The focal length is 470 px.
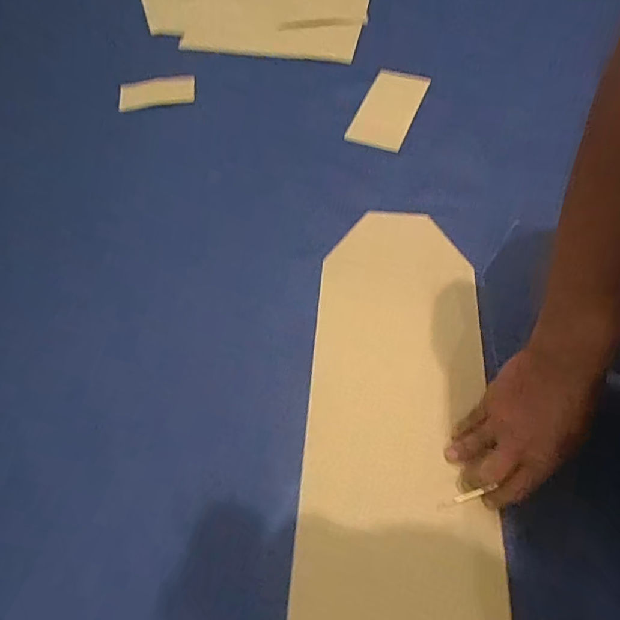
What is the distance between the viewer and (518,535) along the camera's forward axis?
447 mm

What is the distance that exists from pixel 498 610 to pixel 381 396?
20.2 cm

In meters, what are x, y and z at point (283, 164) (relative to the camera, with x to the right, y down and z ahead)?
(-0.040, -0.219, 0.704)

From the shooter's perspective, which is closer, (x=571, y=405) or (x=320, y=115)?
(x=571, y=405)

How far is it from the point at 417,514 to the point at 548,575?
5.29 inches

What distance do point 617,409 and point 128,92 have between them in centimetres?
77.8

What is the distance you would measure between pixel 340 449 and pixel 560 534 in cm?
22.1

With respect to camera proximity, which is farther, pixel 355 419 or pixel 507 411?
pixel 355 419

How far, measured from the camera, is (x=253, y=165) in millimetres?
710

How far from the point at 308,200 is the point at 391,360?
296mm

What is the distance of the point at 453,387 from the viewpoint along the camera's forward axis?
481mm

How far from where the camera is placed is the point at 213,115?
2.403 feet

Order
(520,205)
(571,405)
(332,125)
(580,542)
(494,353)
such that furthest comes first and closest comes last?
1. (332,125)
2. (520,205)
3. (494,353)
4. (580,542)
5. (571,405)

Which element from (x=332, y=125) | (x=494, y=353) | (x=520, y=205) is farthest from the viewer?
(x=332, y=125)

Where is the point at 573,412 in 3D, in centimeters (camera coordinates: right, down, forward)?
(20.1, 7.8, 35.6)

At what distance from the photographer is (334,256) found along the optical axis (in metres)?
0.553

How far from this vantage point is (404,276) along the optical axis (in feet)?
1.783

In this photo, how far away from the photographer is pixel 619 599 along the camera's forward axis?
0.404 metres

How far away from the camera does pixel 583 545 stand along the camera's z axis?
43.3 cm

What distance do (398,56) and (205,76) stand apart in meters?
0.498

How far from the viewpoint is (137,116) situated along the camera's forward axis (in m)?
0.716

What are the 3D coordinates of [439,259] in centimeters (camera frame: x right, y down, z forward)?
(15.5, -6.0, 55.9)

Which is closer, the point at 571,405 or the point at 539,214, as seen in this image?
the point at 571,405
